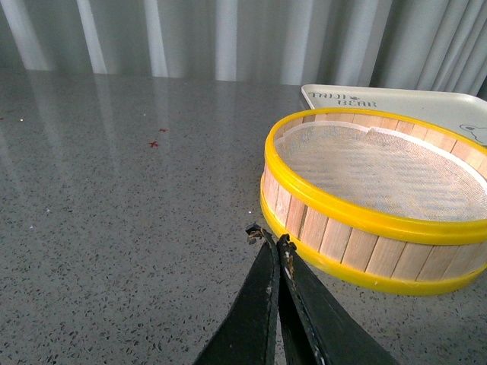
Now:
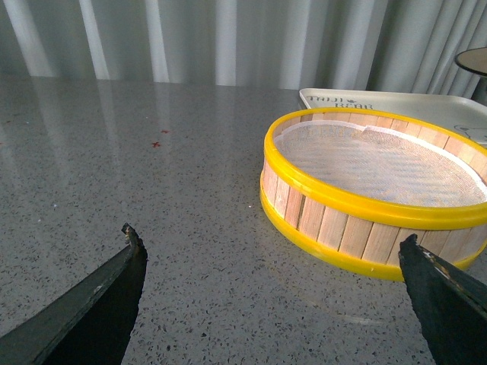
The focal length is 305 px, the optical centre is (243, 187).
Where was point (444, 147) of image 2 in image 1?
[450, 151]
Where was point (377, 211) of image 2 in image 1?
[383, 225]
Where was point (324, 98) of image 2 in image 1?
[327, 94]
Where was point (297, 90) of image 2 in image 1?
[299, 86]
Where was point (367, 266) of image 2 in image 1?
[371, 279]
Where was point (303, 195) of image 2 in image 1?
[305, 205]
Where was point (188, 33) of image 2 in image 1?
[187, 27]
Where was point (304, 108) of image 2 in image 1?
[307, 106]
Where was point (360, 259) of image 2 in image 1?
[363, 272]
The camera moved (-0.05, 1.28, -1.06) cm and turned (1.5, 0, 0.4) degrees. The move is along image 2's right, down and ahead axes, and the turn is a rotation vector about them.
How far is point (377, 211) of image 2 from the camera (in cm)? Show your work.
In image 1: (383, 225)
Lens distortion: small
With the camera's turn undone = (383, 225) rotated by (-1.5, 0, -0.4) degrees = (384, 232)
Disparity in y = 232 − 211 = 21 px
Pixels from centre = 232 − 187 = 45 px
Depth = (focal length × move down − pixels from centre × move ahead) / disparity = (305 × 1.28 − 45 × (-1.06)) / 21 = (390.4 − (-47.7)) / 21 = 438.1 / 21 = 20.9 cm
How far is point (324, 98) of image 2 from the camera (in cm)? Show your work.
In image 1: (327, 94)
Lens distortion: small
With the camera's turn undone = (327, 94) rotated by (-1.5, 0, -0.4) degrees = (326, 102)
Disparity in y = 102 − 98 = 4 px, too small to triangulate
Estimated depth ≈ 67.8 cm
